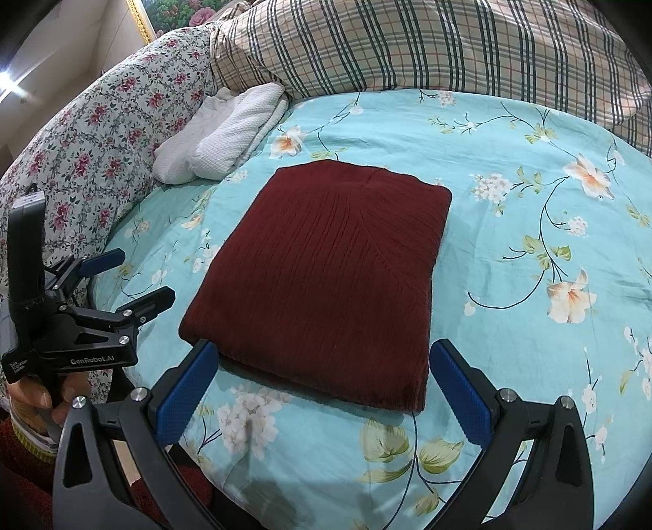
Question: Please report the distance between the lens and the folded white towel at (x=228, y=138). Roughly is fine. Use a full sentence.
Answer: The distance from the camera to the folded white towel at (x=228, y=138) is 0.48 m.

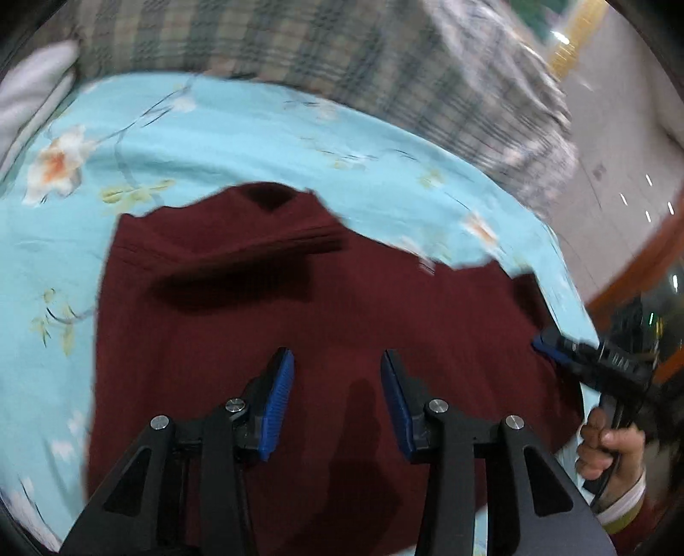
Question: Please report the distance between the lens and the dark red knitted sweater at (x=321, y=300). Roughly is fine. Use a full sentence.
Answer: The distance from the camera to the dark red knitted sweater at (x=321, y=300) is 0.17 m.

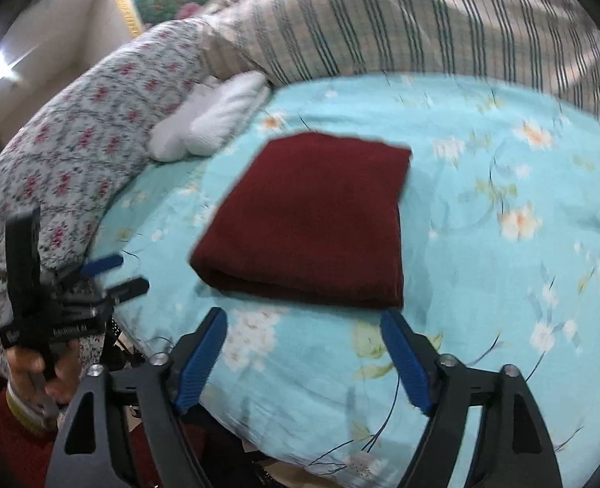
Question: Please report the distance between the lens and the spot at (x=291, y=199). Roughly is fine. Use a full sentence.
Answer: The distance from the camera to the spot at (x=291, y=199) is 0.26 m.

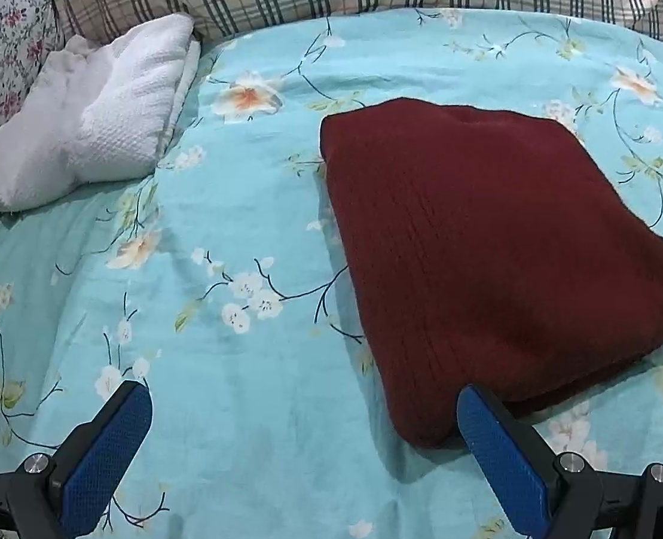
Question: Please report the distance between the lens and the dark red knitted garment at (x=490, y=257). Roughly is fine. Use a full sentence.
Answer: The distance from the camera to the dark red knitted garment at (x=490, y=257) is 0.20 m.

